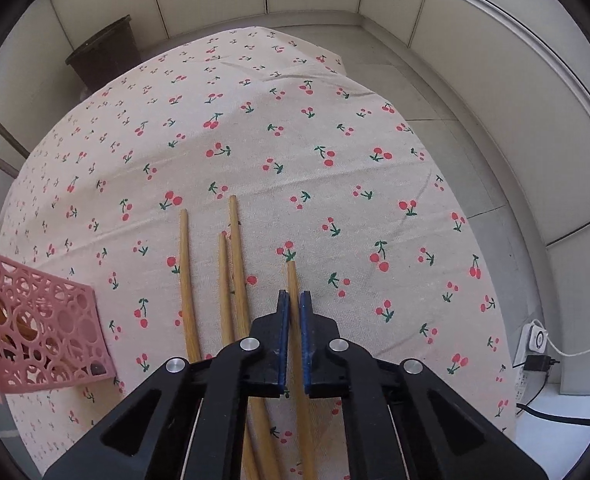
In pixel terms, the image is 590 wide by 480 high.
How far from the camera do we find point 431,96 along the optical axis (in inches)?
22.30

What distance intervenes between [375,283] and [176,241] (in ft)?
0.40

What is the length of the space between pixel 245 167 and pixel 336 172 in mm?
60

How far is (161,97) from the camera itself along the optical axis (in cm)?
17.5

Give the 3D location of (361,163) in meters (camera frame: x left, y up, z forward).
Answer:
(-0.046, 0.053, 0.154)

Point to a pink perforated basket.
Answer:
[37,328]

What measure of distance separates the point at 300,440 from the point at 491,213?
0.61 metres

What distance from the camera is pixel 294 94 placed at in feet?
0.56

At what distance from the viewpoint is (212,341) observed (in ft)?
0.39

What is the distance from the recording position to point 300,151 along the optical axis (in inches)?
6.14

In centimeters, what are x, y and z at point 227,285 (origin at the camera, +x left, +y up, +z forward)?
(3.8, -2.5, 12.7)

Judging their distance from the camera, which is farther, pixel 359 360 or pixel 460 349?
pixel 460 349

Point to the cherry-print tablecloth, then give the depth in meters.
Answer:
[335,163], 0.154 meters

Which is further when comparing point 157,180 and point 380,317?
point 157,180

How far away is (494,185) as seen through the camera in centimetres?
46.2

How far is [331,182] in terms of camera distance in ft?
0.49

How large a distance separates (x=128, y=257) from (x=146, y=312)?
40mm

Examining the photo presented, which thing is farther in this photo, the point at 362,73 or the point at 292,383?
the point at 362,73

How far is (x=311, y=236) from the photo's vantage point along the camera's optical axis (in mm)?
137
